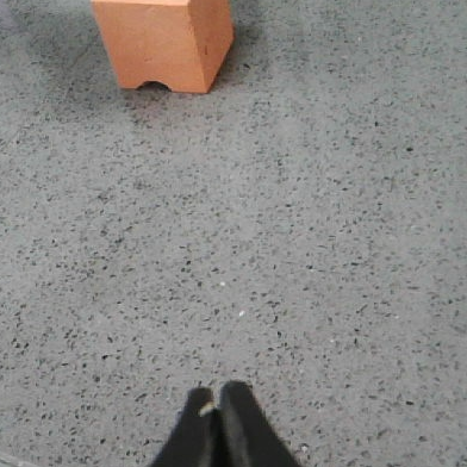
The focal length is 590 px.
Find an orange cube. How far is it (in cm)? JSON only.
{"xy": [170, 42], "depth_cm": 34.7}
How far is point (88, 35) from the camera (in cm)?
43.4
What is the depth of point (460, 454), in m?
0.218
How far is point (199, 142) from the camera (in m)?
0.345
